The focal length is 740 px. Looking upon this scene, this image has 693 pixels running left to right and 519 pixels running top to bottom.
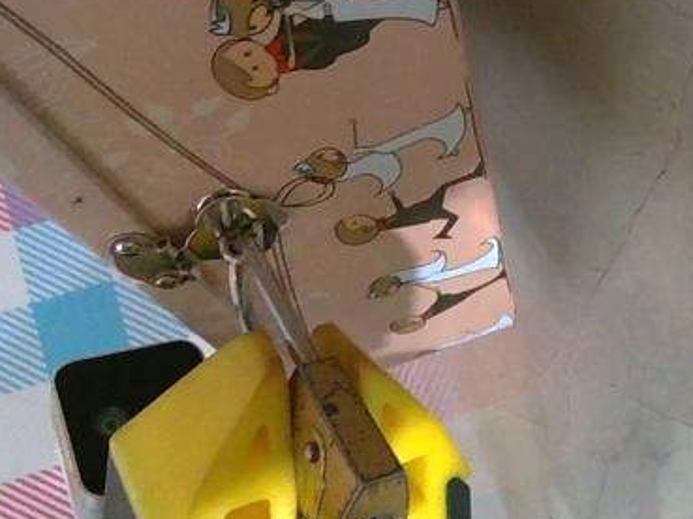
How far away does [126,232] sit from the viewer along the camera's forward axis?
0.15 m

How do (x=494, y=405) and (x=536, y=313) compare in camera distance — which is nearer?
(x=536, y=313)

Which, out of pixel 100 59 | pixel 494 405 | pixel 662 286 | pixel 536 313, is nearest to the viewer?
pixel 100 59

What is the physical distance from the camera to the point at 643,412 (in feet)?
0.67

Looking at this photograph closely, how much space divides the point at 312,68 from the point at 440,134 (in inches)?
1.36

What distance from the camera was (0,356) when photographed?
0.81m

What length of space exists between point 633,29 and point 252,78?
0.09m

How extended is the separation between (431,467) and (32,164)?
0.287 ft

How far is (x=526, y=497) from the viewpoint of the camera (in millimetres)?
362

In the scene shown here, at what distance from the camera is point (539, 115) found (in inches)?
8.58

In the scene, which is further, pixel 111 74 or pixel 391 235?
pixel 391 235

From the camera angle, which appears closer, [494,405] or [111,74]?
[111,74]

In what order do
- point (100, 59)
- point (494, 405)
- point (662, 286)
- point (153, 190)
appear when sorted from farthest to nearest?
point (494, 405)
point (662, 286)
point (153, 190)
point (100, 59)

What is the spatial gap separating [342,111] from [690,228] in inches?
3.18

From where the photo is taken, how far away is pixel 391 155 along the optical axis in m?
0.15

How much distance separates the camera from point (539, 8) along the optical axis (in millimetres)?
199

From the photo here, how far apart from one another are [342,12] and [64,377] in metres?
0.13

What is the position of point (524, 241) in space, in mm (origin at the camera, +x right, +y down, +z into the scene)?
(64, -6, 261)

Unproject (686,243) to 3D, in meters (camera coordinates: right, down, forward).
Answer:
(0.076, -0.004, 0.160)

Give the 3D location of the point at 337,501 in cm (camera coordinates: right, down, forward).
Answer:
(-0.1, 3.6, 10.8)

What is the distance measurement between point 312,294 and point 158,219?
0.172ft

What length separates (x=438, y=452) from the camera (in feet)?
0.44

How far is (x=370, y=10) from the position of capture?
12.3 centimetres
